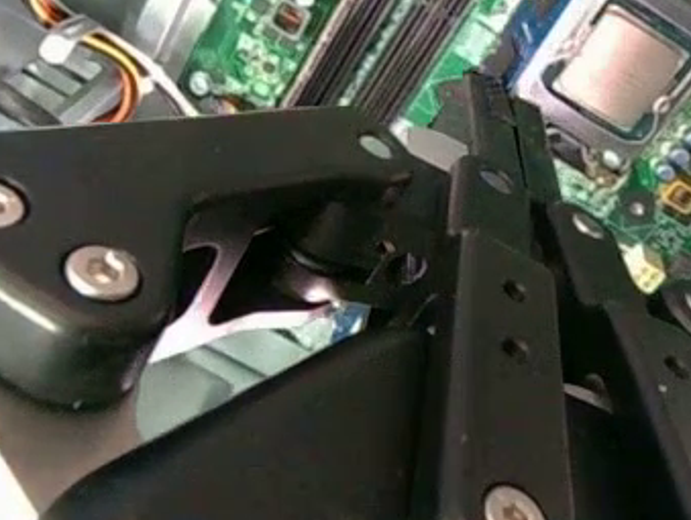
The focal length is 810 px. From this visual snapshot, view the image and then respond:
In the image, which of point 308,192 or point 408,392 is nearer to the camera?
point 408,392

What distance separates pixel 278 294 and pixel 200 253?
1.6 centimetres

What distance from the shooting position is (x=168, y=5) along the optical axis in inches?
10.47

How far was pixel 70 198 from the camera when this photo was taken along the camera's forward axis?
0.276ft

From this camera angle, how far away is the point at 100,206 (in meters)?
0.085

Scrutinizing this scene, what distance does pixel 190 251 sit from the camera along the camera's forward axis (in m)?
0.102

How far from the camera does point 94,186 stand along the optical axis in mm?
87

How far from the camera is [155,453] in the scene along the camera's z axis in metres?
0.068

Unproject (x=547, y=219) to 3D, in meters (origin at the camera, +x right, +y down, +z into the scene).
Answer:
(0.032, -0.006, 0.126)

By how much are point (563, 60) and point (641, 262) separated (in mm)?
80

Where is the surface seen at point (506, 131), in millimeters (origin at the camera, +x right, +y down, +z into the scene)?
(30, -24, 147)

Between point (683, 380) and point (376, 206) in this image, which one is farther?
point (376, 206)

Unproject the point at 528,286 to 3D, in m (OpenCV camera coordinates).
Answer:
(0.022, 0.003, 0.096)

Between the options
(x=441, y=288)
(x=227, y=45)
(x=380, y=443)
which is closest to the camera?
(x=380, y=443)

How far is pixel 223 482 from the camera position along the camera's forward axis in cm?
6.7

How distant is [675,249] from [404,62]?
11.7 cm

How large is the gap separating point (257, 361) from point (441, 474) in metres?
0.291

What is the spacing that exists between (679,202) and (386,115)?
0.103 meters

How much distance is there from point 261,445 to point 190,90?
0.221 metres

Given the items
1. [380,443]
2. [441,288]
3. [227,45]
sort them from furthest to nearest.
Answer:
[227,45] → [441,288] → [380,443]

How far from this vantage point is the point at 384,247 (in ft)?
0.384

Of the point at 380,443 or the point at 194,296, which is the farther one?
the point at 194,296

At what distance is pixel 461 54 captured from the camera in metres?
0.252
